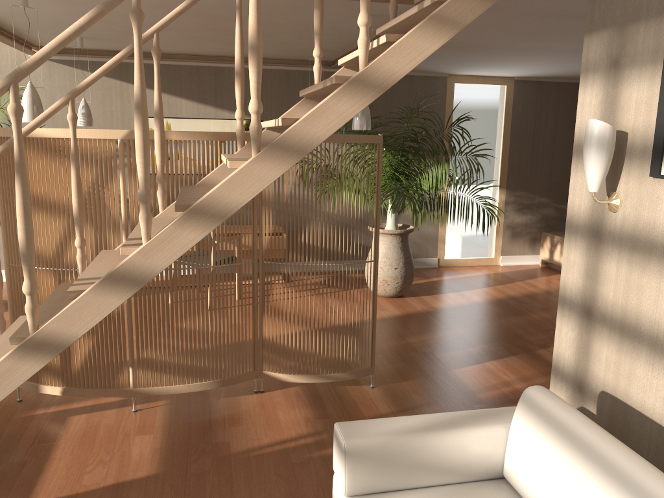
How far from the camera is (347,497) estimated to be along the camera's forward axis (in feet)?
6.69

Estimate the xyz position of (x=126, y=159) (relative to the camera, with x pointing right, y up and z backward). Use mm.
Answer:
(-2282, 996, -6375)

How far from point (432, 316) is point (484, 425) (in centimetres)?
325

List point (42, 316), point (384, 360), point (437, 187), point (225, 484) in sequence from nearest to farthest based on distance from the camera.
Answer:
point (42, 316)
point (225, 484)
point (384, 360)
point (437, 187)

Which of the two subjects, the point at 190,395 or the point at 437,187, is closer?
the point at 190,395

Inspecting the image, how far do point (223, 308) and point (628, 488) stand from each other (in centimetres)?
241

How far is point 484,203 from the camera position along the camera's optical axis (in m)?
5.89

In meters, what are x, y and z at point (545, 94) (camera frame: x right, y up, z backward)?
(2.72, 1.96, -7.32)

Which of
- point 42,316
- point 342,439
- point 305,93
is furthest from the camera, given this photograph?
point 305,93

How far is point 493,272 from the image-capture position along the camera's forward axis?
7.19 metres

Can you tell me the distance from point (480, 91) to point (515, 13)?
3.67 m

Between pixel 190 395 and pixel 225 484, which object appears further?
pixel 190 395

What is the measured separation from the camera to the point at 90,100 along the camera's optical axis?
6183mm

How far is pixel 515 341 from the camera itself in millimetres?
4742

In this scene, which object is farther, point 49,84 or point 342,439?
point 49,84

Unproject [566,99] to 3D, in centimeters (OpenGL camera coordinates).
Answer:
(301, 192, -739)

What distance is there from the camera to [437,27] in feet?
7.43

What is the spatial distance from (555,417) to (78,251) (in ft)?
7.94

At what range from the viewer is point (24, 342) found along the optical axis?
7.06 feet

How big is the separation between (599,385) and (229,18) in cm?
352

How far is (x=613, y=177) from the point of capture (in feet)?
7.40

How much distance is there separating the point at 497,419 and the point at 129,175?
88.7 inches

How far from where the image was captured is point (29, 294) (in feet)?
6.99
